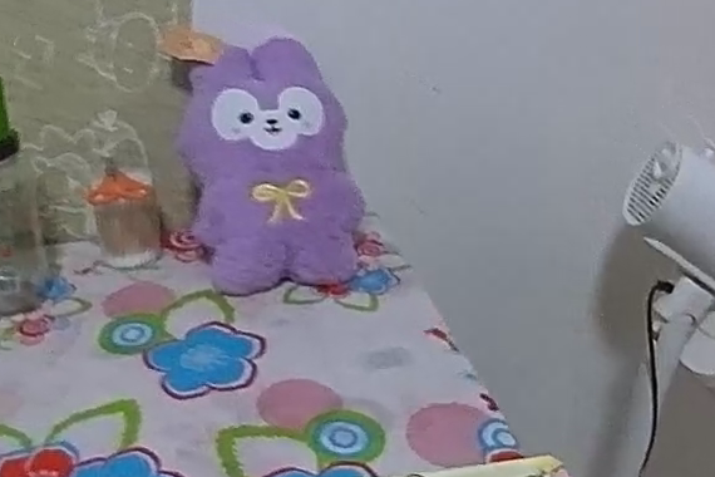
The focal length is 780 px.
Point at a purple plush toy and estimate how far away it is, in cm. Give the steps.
Pixel: (266, 127)
Edge pixels: (195, 177), (343, 154)
Span in pixels = √((343 − 195)² + (177 − 154)²) = 150 px
True span ≈ 12.1 cm
Depth = focal length × true span ÷ span in pixels = 780 × 12.1 ÷ 150 = 62.9 cm
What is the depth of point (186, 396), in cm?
49.7
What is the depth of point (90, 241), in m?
0.725
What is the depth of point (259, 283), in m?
0.606
